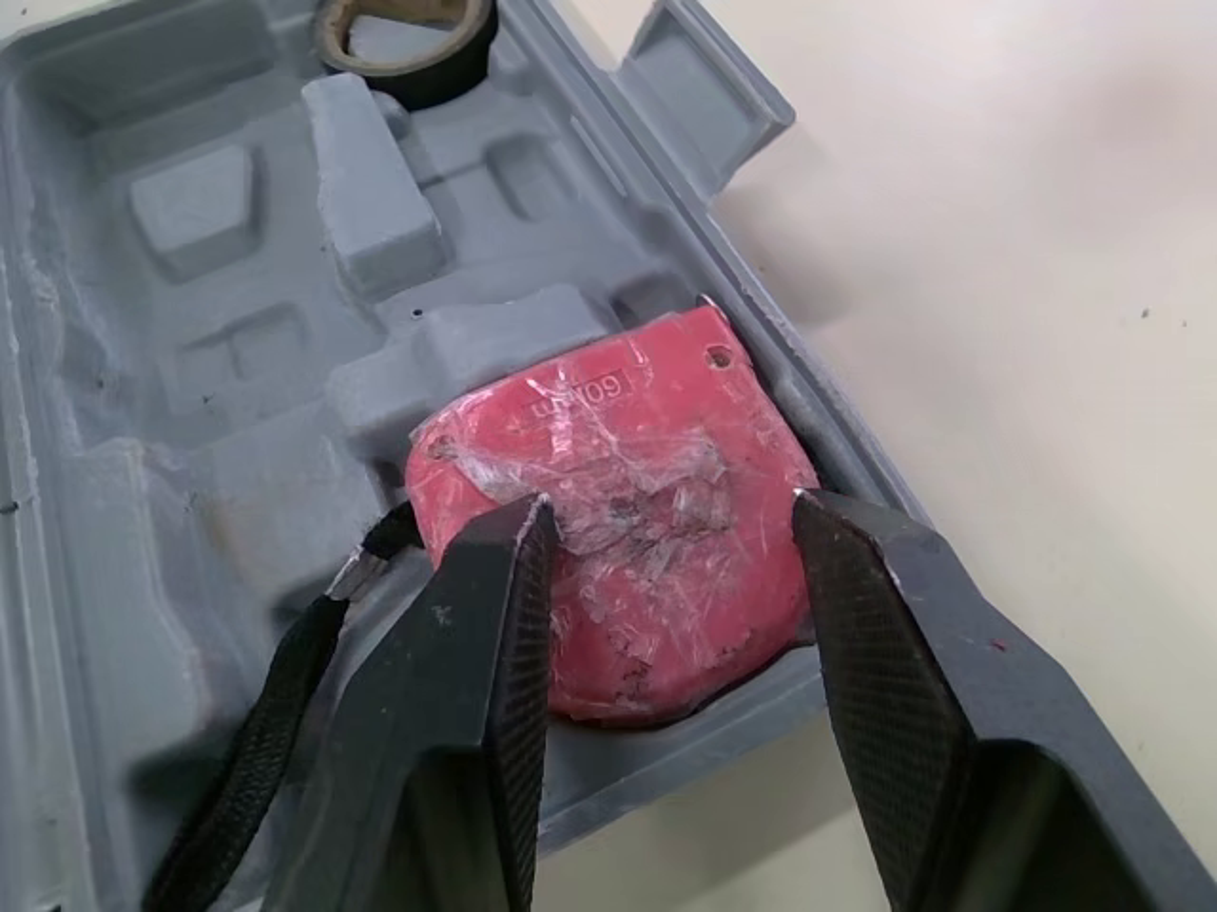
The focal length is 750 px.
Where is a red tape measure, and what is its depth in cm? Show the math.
Position in the image: (618, 513)
Opposite edges: (533, 364), (723, 687)
Span in pixels = sqrt((723 - 533)^2 + (687 - 364)^2) = 375 px
Physical span: about 5.5 cm
Distance = focal length * physical span / span in pixels = 750 * 5.5 / 375 = 11.0 cm
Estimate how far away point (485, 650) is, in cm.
6.6
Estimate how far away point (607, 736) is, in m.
0.098
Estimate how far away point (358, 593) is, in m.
0.119
